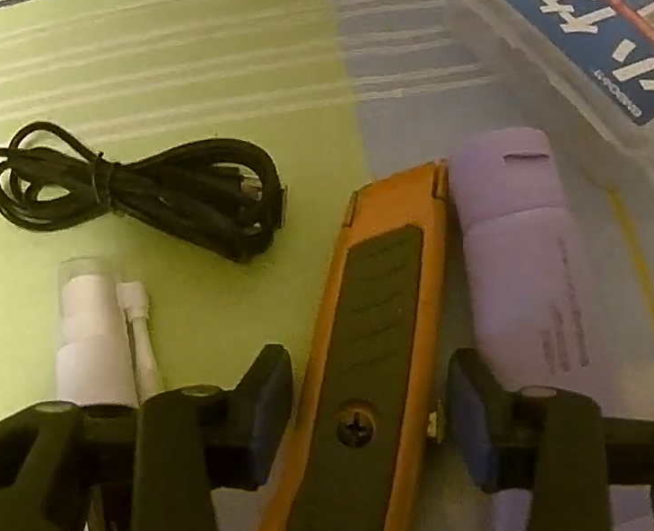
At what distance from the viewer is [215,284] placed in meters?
0.184

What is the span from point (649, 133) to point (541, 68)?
37 millimetres

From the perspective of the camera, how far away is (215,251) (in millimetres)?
181

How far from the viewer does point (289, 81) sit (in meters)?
0.207

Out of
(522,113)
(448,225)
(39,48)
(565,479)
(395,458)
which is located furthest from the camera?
(39,48)

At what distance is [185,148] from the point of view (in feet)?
0.572

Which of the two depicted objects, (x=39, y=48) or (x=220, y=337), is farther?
(x=39, y=48)

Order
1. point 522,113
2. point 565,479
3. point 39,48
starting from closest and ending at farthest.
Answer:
1. point 565,479
2. point 522,113
3. point 39,48

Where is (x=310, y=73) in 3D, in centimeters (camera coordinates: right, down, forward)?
(-0.6, -6.1, 20.8)

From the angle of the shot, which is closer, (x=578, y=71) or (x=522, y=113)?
(x=578, y=71)

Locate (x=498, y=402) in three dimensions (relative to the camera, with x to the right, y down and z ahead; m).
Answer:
(0.028, 0.023, 0.105)

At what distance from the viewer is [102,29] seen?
8.63 inches

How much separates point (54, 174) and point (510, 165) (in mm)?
128

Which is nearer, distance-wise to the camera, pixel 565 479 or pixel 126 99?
pixel 565 479

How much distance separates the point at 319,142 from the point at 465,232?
0.186 ft

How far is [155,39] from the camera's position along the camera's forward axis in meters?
0.216

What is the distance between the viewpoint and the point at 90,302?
16.7cm

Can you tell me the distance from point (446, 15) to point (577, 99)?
0.190 feet

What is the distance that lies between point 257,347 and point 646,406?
0.107m

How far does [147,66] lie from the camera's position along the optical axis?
212 mm

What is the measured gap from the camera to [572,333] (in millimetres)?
151

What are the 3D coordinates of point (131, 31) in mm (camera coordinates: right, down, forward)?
(-70, -81, 218)

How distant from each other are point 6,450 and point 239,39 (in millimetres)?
165
